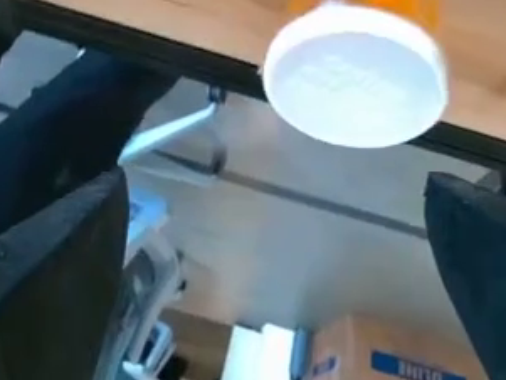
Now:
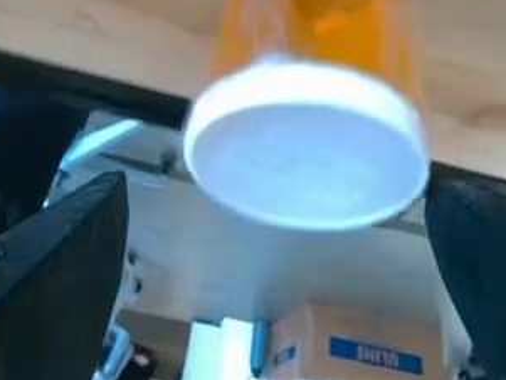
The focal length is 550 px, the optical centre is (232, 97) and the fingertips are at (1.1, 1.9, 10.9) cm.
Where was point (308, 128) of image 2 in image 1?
[357, 55]
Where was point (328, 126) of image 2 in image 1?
[372, 55]
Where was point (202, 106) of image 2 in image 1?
[278, 41]
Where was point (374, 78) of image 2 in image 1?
[408, 19]
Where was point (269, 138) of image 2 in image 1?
[329, 63]
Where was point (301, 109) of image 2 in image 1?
[352, 39]
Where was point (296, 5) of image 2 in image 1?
out of view
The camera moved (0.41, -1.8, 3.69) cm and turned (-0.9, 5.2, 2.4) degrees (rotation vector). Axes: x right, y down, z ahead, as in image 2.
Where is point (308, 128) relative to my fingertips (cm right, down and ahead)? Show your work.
Same point in image 1: (357, 55)
Lens distortion: small
Without the rotation = (357, 55) rotated by (0.9, -5.2, -2.4) degrees = (304, 43)
Parallax in y = 43 - 128 = -85 px
Pixels from centre = 43 - 97 = -54 px
Depth = (focal length × move down - pixels from centre × move ahead) / parallax = (550 × (-1.8) - (-54) × 3.69) / (-85) = (-990 - (-199.26)) / (-85) = -790.74 / (-85) = 9.3 cm
Right of the camera = (x - centre x) × depth / focal length = (308 - 232) × 9.3 / 550 = 1.3 cm
Down from the camera = (y - centre y) × depth / focal length = (128 - 97) × 9.3 / 550 = 0.5 cm
Offset = (right, down, depth) - fingertips = (1.3, 0.5, 9.3) - (1.1, 1.9, 10.9) = (0.2, -1.4, -1.6) cm
Between the fingers? no
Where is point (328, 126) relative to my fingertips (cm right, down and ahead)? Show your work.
Same point in image 1: (372, 55)
Lens distortion: small
Without the rotation = (372, 55) rotated by (0.9, -5.2, -2.4) degrees = (318, 42)
Parallax in y = 42 - 126 = -84 px
Pixels from centre = 42 - 97 = -55 px
Depth = (focal length × move down - pixels from centre × move ahead) / parallax = (550 × (-1.8) - (-55) × 3.69) / (-84) = (-990 - (-202.95)) / (-84) = -787.05 / (-84) = 9.4 cm
Right of the camera = (x - centre x) × depth / focal length = (328 - 232) × 9.4 / 550 = 1.6 cm
Down from the camera = (y - centre y) × depth / focal length = (126 - 97) × 9.4 / 550 = 0.5 cm
Offset = (right, down, depth) - fingertips = (1.6, 0.5, 9.4) - (1.1, 1.9, 10.9) = (0.5, -1.4, -1.5) cm
Between the fingers? no
